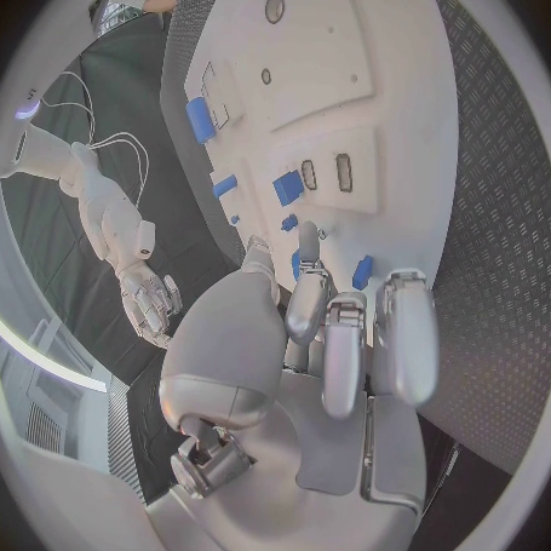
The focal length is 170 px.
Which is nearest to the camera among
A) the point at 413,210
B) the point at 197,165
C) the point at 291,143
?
the point at 413,210

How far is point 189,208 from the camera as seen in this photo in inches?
36.67

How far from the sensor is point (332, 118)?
0.096 m

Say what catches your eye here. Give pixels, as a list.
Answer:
- board (351, 59)

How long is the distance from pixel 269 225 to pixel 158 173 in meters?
0.944

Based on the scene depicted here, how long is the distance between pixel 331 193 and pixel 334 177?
1.3cm

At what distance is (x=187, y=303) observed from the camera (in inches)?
43.96

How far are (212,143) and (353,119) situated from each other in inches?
10.65

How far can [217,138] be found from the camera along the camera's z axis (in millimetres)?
238

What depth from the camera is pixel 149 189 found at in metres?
0.750

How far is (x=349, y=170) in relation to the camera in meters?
0.102

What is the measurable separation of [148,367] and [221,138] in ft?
4.780

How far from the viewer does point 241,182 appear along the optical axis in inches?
9.06

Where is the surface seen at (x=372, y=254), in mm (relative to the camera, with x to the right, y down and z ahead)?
(87, -15, 131)

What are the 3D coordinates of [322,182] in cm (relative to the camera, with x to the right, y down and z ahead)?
(4.0, -6.4, 12.8)

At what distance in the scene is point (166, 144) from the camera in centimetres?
73.0

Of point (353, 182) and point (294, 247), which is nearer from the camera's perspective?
point (353, 182)

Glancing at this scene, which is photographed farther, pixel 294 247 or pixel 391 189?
pixel 294 247
